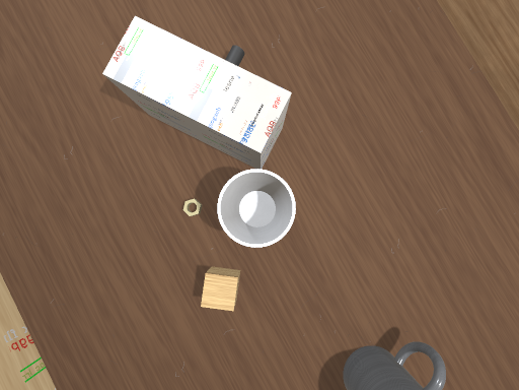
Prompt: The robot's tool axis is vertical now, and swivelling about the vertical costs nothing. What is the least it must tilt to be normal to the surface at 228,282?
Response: About 0°.

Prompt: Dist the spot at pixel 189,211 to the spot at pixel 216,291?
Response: About 10.0 cm.

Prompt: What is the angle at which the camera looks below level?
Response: About 86°.

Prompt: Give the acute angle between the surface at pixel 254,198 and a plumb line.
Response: About 90°.

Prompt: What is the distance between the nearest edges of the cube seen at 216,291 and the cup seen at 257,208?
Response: About 4.8 cm.

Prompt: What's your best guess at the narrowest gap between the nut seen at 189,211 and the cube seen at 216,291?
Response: About 6.7 cm.

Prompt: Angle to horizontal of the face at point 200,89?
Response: About 0°.

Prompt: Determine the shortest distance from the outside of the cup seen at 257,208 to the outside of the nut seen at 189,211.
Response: About 4.2 cm.

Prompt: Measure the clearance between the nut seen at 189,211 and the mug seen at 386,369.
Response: About 25.2 cm.

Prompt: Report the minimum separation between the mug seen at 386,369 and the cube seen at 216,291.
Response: About 15.2 cm.

